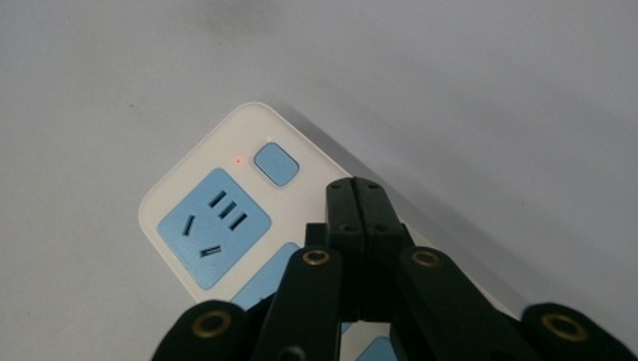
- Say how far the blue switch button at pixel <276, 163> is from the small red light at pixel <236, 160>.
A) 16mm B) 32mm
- A
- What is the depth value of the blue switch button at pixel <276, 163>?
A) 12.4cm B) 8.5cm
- A
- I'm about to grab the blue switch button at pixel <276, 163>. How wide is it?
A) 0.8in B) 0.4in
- B
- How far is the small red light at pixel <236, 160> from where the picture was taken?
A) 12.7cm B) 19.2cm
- A
